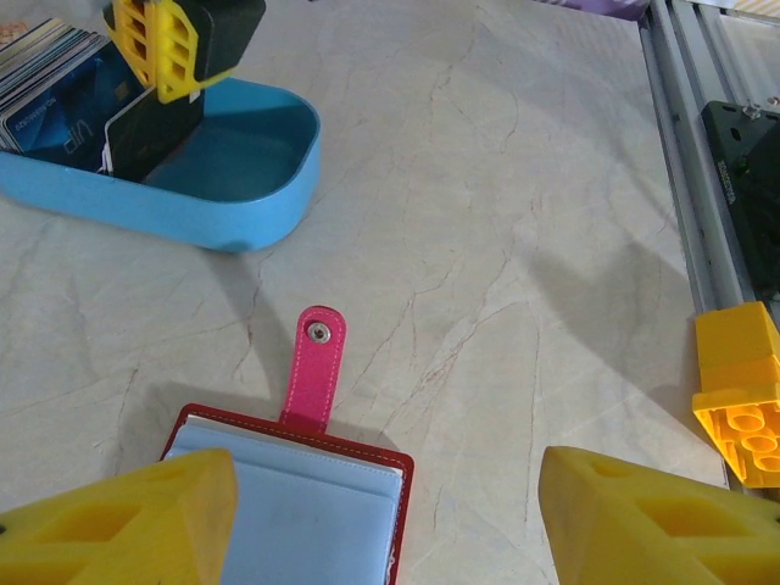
Operator check: the blue oval tray near [237, 189] left or right of TCP?
Left
Along the approach direction, how far is the blue oval tray near [237, 189] past the fingertips? No need to be exact.
224 mm
